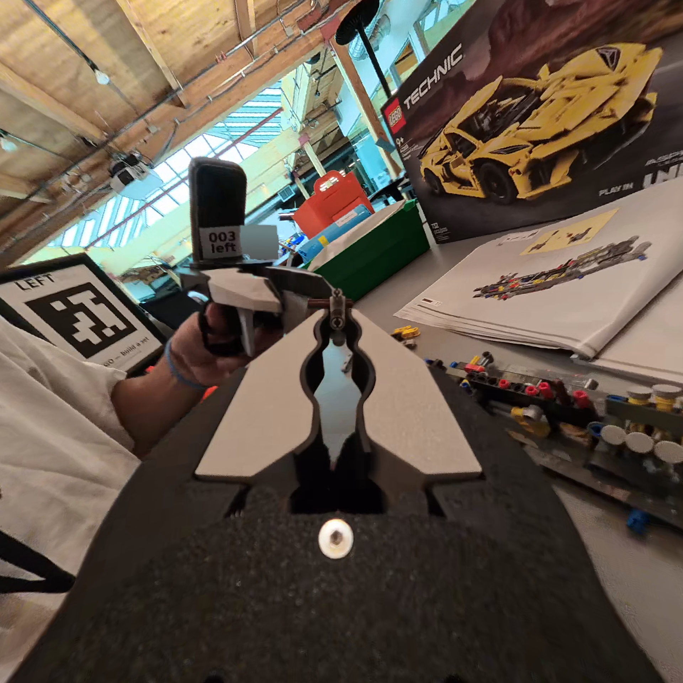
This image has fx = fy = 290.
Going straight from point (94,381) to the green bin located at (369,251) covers 48 centimetres.
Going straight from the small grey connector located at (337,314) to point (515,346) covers 19 centimetres.
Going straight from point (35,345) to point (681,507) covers 52 centimetres.
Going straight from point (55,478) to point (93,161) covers 563 centimetres.
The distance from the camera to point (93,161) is 401 centimetres.
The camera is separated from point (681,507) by 12 centimetres.
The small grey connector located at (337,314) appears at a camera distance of 13 centimetres.
